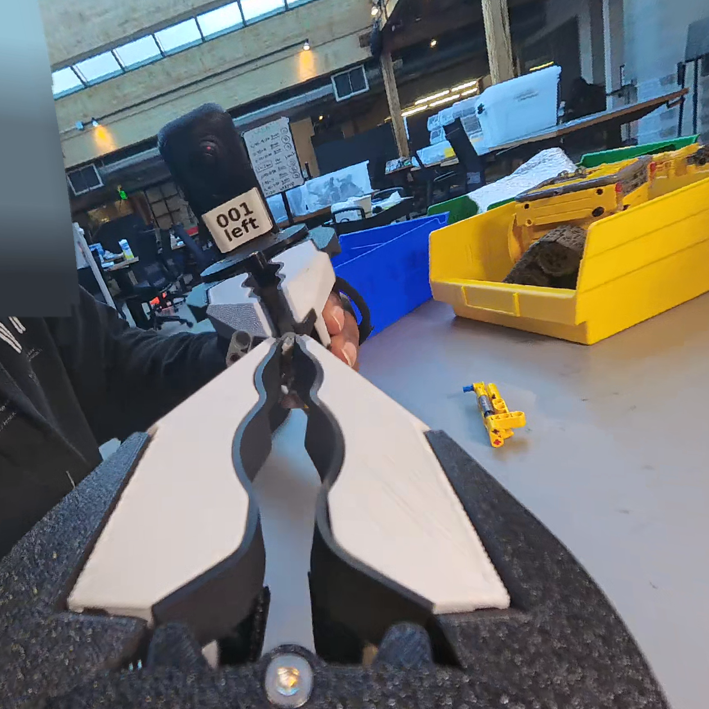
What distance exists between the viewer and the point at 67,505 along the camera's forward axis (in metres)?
0.070

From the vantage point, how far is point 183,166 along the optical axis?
261 millimetres

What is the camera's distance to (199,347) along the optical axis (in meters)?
0.384

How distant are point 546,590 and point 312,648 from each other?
17.0 centimetres

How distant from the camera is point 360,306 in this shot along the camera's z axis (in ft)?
0.945

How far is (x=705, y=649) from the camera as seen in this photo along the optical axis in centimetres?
17.0

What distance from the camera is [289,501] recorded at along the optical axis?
11.92 inches

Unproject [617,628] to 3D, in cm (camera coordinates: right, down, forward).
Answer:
(3.5, 3.7, 6.4)

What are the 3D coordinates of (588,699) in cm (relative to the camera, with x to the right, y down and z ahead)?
(2.7, 4.1, 5.5)

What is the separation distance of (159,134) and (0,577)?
255 millimetres

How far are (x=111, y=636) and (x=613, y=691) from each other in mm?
63

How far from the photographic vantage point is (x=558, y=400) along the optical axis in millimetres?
346

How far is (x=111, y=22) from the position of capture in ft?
14.155

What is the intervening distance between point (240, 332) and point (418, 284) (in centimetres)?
48.6

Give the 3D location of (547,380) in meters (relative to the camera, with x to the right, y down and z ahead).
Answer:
(0.145, 0.023, 0.376)

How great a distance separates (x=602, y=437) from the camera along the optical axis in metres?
0.294
